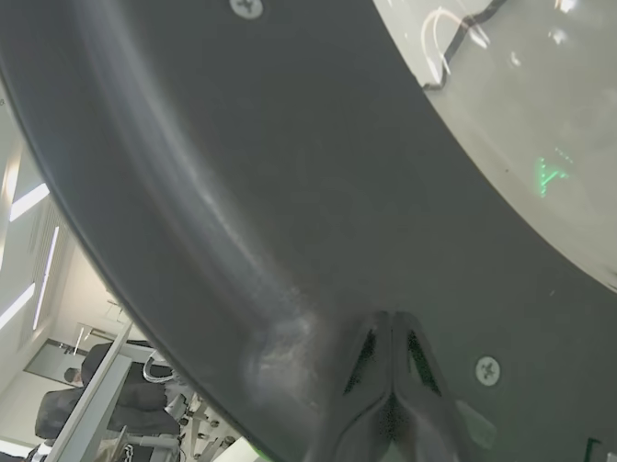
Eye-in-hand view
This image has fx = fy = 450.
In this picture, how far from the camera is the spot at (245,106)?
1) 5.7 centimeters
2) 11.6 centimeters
2
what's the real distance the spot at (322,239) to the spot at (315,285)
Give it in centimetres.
1.2 centimeters.
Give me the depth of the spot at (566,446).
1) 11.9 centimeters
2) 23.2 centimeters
1
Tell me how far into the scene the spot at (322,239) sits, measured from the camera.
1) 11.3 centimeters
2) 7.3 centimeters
1
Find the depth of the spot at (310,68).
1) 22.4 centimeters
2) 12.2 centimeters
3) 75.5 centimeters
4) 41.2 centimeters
2
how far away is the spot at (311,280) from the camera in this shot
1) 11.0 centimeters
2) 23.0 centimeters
1
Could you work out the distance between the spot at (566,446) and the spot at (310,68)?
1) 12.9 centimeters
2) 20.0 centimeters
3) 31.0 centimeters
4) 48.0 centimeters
1
